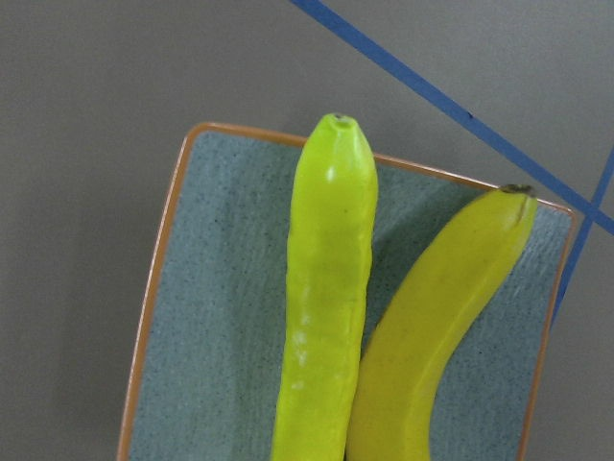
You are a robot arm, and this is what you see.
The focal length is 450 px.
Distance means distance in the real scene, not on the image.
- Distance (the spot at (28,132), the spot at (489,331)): 25.2 cm
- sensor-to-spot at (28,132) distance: 20.3 cm
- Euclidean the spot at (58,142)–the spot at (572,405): 39.8 cm
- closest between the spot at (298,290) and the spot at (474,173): The spot at (298,290)
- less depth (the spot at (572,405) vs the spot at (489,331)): The spot at (489,331)
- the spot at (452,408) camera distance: 24.2 cm
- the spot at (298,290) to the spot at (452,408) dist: 12.5 cm
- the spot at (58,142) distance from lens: 20.7 cm
